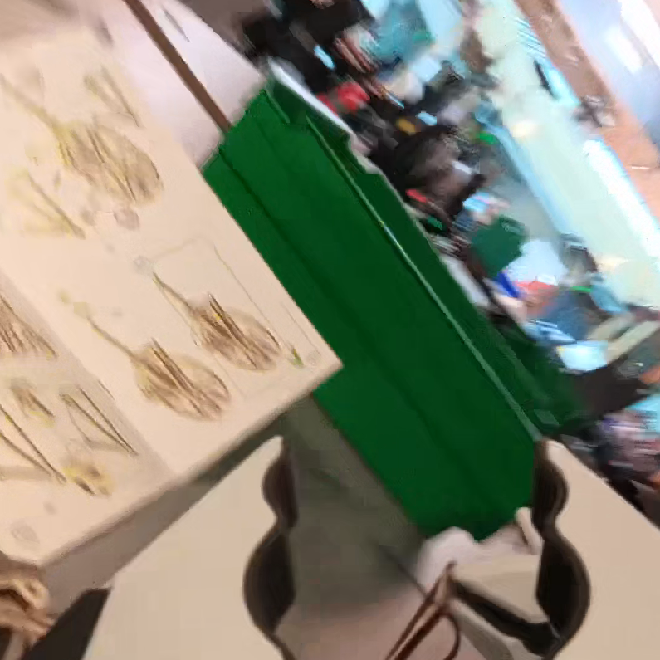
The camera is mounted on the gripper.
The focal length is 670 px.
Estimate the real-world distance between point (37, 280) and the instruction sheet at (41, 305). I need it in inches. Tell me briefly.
Straight-line distance, point (37, 280) to the instruction sheet at (41, 305): 0.4 inches.
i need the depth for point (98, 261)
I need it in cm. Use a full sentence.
Point (98, 261) has a depth from the camera of 28.9 centimeters.
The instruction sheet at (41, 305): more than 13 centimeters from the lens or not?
Yes.
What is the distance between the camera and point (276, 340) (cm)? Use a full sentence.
Point (276, 340) lies at roughly 30.1 centimeters from the camera.
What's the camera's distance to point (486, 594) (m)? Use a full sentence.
In camera coordinates, point (486, 594) has a depth of 0.171 meters.
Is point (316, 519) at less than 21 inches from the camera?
Yes.
